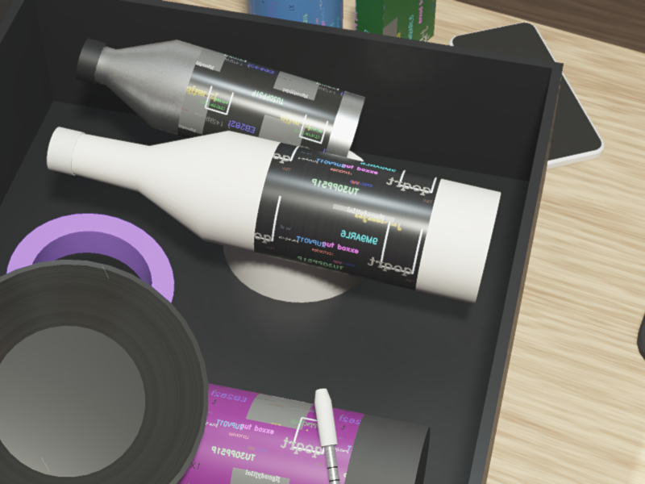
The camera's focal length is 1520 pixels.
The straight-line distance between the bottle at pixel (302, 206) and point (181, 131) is 12.7 cm.
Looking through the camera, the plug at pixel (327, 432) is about 88.3 cm away.
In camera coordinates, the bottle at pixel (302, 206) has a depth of 97.9 cm.
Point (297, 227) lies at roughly 98.2 cm from the camera.
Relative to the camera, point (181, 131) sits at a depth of 105.5 cm.
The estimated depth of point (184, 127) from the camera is 105.1 cm.
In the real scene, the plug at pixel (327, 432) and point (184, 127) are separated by 27.2 cm, point to point.
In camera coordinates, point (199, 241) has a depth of 111.2 cm.
